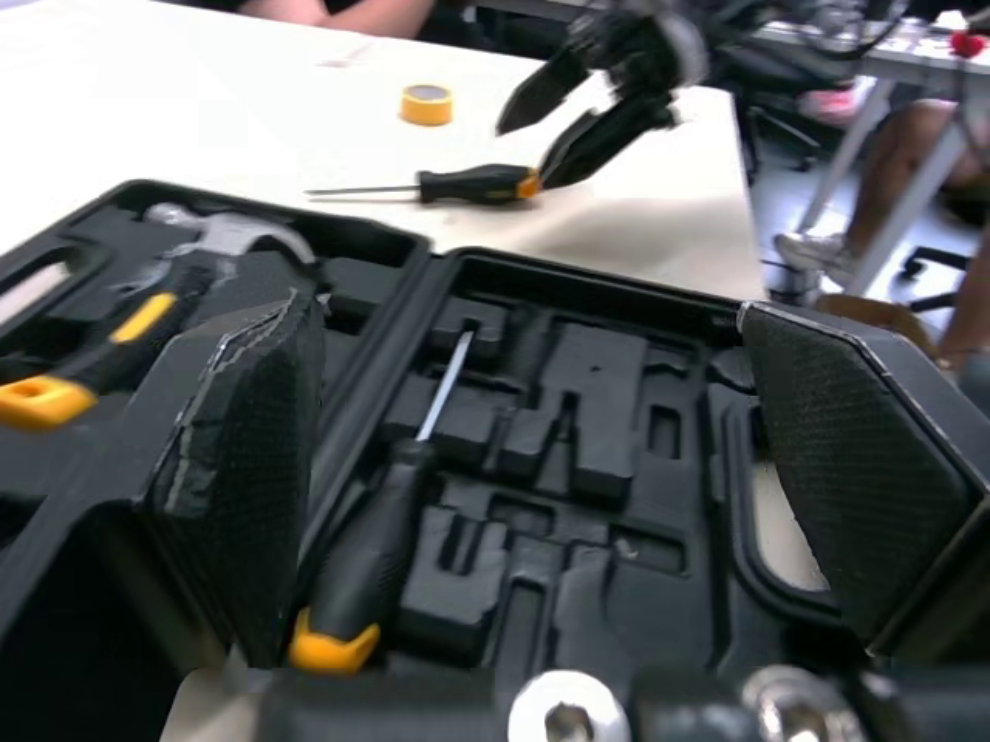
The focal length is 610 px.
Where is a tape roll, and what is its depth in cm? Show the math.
Position in the image: (427, 104)
Endpoints: (401, 105), (452, 105)
Apparent size = 452 - 401 = 51 px
Actual size ≈ 4.4 cm
Distance from the camera = focal length · actual size / apparent size = 610 · 4.4 / 51 = 52.6 cm
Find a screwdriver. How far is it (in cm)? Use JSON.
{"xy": [362, 575], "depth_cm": 18.1}
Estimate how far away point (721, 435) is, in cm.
24.3
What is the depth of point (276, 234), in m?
0.31
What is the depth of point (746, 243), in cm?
41.7
